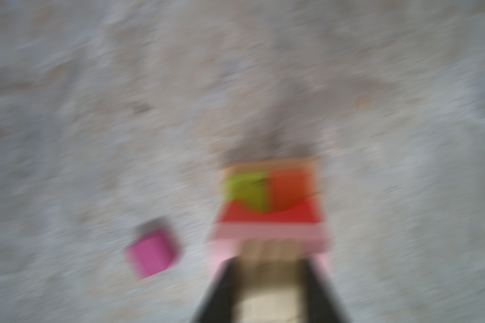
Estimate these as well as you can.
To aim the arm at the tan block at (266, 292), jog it 0.1 centimetres to the left and 0.5 centimetres down.
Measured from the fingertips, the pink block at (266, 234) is 1.7 centimetres away.
